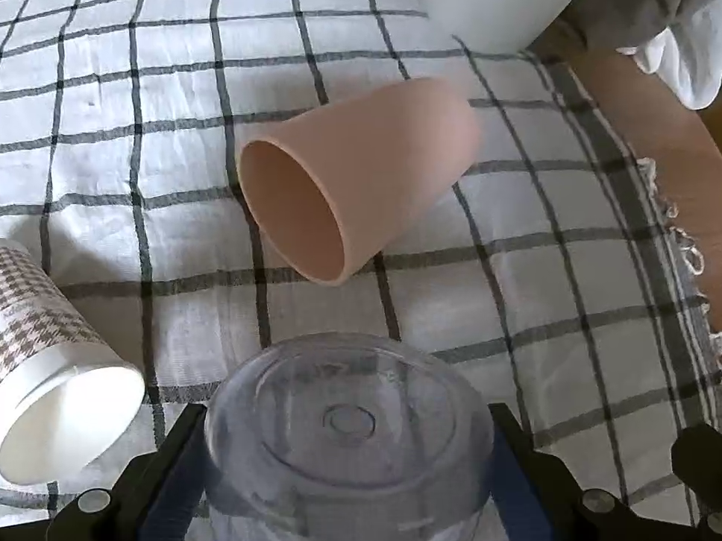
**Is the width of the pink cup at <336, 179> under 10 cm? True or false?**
true

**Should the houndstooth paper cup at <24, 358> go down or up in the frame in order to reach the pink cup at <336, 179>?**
up

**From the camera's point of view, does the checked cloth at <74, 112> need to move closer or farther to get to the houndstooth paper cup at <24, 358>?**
closer

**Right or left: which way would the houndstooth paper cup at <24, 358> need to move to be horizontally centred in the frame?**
right

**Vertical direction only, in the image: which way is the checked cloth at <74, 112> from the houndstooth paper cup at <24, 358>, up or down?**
up

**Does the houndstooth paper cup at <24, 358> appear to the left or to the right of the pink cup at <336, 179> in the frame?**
left

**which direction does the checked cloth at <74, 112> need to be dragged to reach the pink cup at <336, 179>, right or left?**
right

